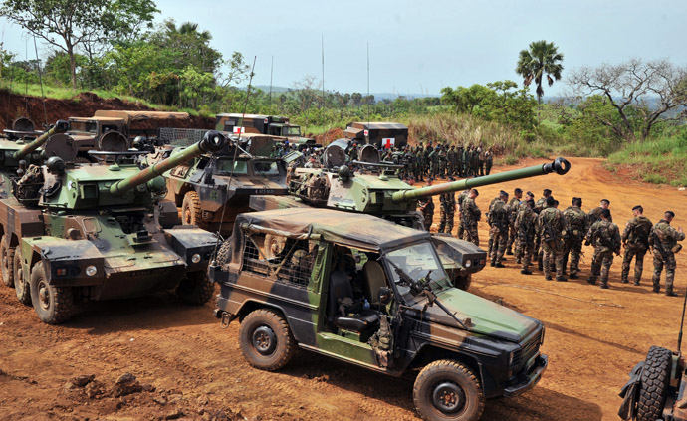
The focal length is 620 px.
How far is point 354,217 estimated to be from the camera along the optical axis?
7.57m

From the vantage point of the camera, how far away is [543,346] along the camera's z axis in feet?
27.8

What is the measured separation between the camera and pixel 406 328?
629 centimetres

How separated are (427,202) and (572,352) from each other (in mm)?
6598

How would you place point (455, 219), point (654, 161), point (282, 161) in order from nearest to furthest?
point (282, 161) < point (455, 219) < point (654, 161)

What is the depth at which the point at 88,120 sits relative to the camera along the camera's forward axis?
23.1 metres

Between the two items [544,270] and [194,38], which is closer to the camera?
[544,270]

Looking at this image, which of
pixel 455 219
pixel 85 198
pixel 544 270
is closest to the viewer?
pixel 85 198

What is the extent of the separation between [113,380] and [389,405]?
121 inches

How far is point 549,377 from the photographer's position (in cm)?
758

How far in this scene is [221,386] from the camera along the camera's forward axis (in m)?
6.83

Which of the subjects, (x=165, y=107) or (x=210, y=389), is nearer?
(x=210, y=389)

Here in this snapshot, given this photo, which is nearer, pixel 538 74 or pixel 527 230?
pixel 527 230

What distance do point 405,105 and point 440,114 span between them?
1696 cm

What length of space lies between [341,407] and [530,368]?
198 centimetres

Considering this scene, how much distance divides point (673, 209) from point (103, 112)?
22.0 m

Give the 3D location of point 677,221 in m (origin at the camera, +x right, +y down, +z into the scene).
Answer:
(10.19, 0.33, 18.94)

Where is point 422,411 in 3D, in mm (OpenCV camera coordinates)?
(777, 1974, 6090)

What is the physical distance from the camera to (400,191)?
10.8m

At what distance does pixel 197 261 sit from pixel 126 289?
3.49 feet

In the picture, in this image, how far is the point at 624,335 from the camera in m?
9.29

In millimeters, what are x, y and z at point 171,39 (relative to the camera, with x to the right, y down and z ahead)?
(-11470, -11437, 41438)

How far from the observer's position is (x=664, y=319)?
10.2 m
